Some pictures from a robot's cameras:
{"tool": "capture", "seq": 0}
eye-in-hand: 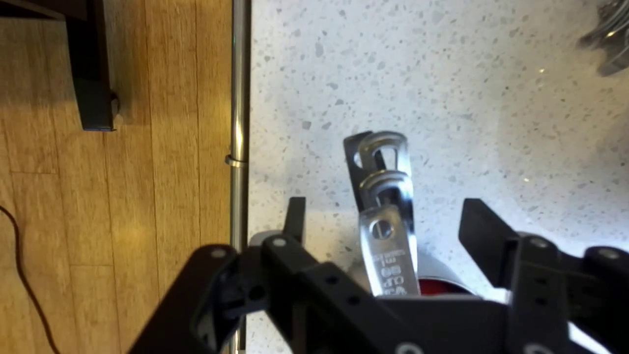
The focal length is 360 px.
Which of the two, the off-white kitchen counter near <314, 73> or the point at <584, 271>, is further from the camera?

off-white kitchen counter near <314, 73>

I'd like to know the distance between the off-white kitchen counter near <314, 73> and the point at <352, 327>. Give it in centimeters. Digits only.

13.7

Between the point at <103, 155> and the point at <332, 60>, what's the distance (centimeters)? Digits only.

115.2

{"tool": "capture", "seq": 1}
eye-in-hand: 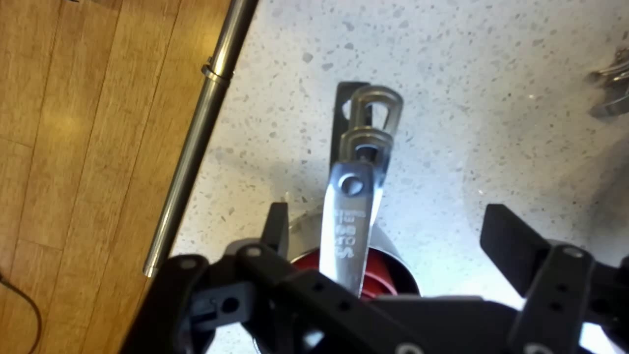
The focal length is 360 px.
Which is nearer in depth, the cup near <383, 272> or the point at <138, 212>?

cup near <383, 272>

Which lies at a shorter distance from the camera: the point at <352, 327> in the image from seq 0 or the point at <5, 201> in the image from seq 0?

point at <352, 327> in the image from seq 0

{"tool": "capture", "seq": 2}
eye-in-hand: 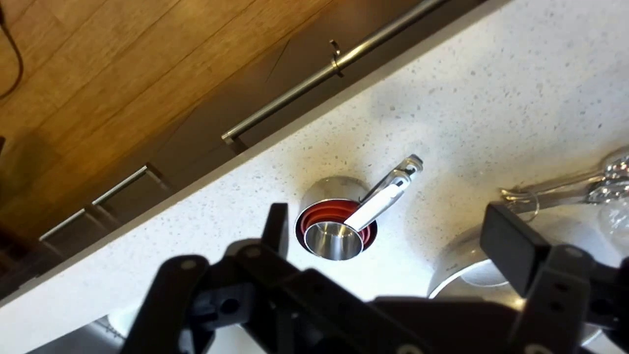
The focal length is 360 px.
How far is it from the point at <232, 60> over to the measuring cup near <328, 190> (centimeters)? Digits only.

105.4

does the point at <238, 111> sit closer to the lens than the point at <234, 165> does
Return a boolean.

false

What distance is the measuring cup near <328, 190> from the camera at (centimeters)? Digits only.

37.1

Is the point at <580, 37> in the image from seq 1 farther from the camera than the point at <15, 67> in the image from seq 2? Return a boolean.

false

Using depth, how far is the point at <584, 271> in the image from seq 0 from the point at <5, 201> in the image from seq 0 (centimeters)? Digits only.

147.3

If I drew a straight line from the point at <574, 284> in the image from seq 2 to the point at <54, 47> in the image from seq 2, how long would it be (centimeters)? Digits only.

164.9

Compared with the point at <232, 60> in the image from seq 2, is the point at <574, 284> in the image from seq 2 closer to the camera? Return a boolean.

true

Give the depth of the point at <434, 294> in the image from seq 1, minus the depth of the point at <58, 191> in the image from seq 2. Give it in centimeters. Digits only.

-145.5

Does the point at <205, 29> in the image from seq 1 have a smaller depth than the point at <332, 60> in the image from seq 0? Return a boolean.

false

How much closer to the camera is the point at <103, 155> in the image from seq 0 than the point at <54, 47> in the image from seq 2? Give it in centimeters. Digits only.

18.0

